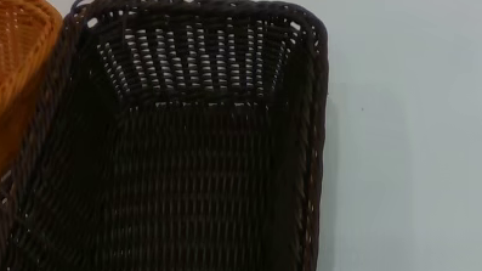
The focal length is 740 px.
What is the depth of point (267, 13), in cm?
60.1
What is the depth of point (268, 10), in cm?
60.1
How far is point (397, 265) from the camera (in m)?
0.557
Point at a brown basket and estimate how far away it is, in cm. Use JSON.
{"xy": [152, 238], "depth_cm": 57.6}
